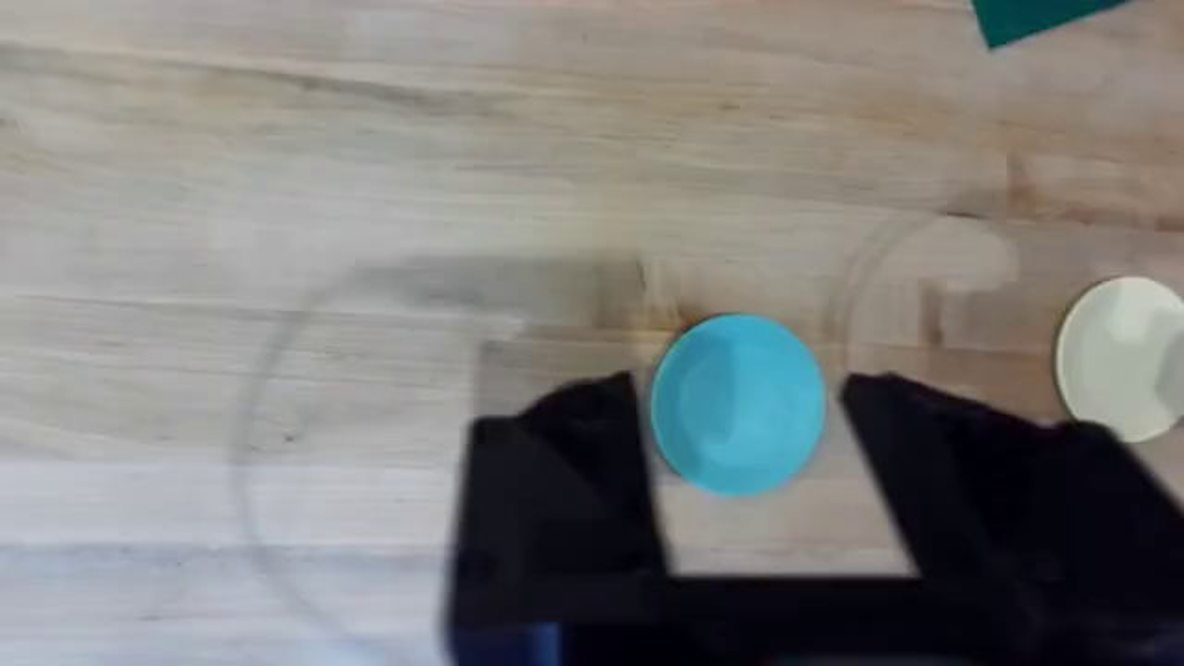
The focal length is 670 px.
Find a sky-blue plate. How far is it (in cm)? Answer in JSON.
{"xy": [737, 394], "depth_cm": 43.2}
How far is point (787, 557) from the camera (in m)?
0.442
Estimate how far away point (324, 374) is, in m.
0.398
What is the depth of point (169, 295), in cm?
38.6
